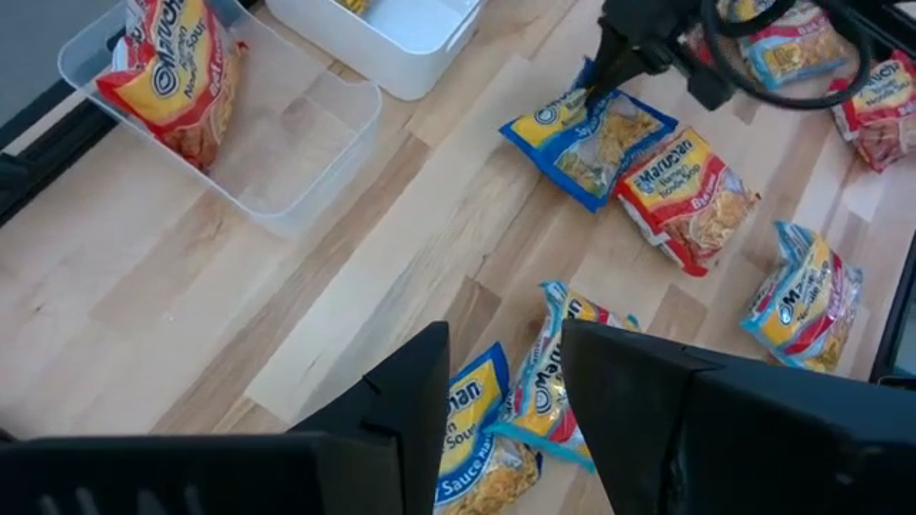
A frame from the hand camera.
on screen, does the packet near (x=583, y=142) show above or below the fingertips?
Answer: above
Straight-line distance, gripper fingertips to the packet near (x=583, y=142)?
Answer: approx 37.2 cm
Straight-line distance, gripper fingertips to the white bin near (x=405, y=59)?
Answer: approx 34.2 cm
